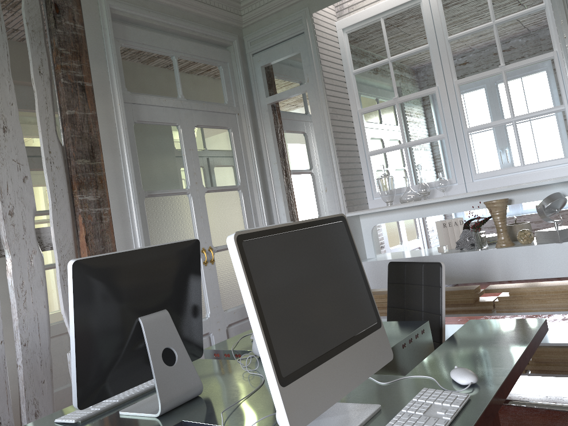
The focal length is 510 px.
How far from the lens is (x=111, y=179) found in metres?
2.82

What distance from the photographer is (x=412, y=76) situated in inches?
140

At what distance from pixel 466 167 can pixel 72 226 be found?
2451mm

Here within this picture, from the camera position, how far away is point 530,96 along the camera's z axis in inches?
123

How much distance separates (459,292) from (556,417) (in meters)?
0.81

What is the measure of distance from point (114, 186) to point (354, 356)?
1.99 metres

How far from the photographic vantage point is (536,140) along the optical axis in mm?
3132

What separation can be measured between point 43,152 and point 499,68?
274cm

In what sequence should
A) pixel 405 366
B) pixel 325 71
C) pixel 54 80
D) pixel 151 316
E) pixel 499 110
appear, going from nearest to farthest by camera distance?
pixel 151 316 → pixel 405 366 → pixel 54 80 → pixel 499 110 → pixel 325 71

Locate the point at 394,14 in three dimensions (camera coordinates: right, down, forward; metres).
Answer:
(0.80, -1.43, 3.58)

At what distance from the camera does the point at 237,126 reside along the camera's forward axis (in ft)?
12.5

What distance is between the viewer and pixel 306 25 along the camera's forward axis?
3587mm

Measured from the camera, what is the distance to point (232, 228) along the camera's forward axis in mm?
3642

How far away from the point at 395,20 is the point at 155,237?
2255 millimetres

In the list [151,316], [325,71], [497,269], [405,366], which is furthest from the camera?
[325,71]

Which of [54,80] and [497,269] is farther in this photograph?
[497,269]

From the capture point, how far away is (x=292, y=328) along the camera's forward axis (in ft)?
3.68

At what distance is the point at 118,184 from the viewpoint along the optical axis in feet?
9.36

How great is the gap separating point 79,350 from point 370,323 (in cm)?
80

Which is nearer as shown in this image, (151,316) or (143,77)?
(151,316)

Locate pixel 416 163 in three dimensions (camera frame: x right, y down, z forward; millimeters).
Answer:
(938, -353, 3599)

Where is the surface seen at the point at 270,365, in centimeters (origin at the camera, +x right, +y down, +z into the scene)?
(-3, 30, 104)

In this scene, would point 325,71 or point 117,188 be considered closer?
point 117,188
